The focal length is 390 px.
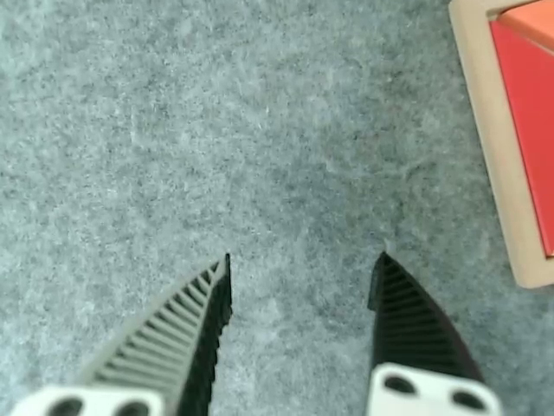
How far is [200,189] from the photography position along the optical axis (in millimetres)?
164

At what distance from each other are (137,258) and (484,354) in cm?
14.7

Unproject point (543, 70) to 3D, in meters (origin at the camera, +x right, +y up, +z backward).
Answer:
(0.100, 0.051, -0.144)

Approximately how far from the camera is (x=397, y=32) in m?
0.152

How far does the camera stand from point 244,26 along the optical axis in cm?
15.9

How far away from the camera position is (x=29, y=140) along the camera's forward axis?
17.1 centimetres

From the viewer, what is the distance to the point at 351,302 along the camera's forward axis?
159 millimetres

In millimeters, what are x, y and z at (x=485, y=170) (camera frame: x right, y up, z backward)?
(81, 15, -152)

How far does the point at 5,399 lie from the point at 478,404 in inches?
7.83

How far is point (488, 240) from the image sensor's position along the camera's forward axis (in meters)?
0.153

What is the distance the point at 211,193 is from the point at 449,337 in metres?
0.106

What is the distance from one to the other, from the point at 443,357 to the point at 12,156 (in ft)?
0.601

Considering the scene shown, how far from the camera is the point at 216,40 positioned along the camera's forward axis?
0.526 feet

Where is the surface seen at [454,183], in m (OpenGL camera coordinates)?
(0.070, 0.010, -0.153)

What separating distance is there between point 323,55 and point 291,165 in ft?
0.148

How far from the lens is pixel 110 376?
79mm

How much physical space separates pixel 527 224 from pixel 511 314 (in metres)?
0.036

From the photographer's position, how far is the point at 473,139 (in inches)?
5.96
